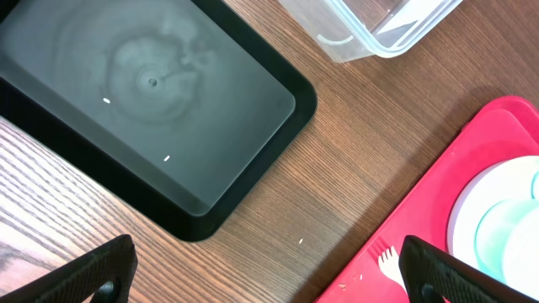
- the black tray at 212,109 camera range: 0.273 m
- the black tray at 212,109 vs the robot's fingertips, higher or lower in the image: higher
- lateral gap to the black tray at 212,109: left by 0.057 m
